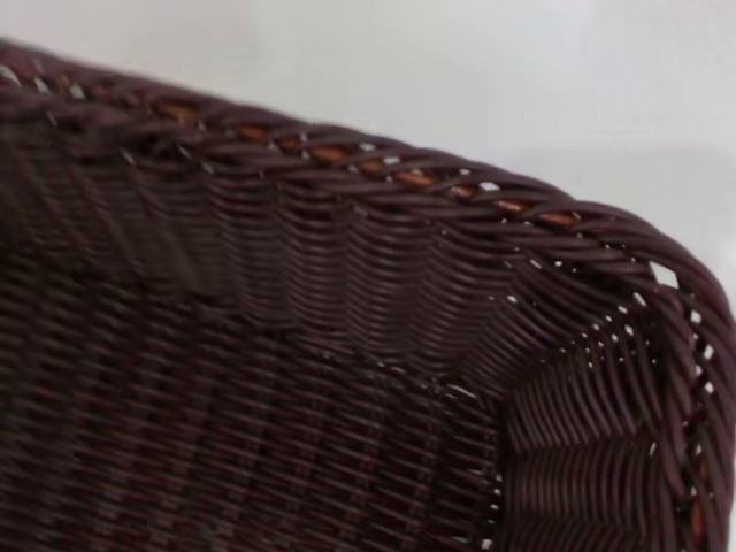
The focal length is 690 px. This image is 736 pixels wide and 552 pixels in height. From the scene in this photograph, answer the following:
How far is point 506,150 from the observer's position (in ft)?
1.037

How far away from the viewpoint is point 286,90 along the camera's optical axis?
31.2 centimetres

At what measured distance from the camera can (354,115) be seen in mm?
312

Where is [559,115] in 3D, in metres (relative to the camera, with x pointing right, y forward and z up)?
(0.085, 0.325, 0.075)

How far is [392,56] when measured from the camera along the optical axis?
32.4 centimetres

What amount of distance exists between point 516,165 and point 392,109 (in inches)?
2.42

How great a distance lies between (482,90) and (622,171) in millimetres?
74

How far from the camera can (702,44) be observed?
35.4cm

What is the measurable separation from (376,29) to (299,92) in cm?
5.1

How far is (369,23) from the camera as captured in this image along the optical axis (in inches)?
12.95

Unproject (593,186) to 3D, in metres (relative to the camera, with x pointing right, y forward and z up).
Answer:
(0.099, 0.316, 0.041)

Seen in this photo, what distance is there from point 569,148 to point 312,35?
0.424ft

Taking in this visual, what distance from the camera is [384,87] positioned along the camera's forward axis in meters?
0.317

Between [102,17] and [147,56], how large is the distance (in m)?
0.027

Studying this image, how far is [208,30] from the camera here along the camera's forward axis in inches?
12.44

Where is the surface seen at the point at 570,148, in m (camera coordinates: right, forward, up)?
(0.089, 0.320, 0.059)

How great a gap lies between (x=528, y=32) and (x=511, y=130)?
58mm

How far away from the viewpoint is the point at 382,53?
32.4 centimetres
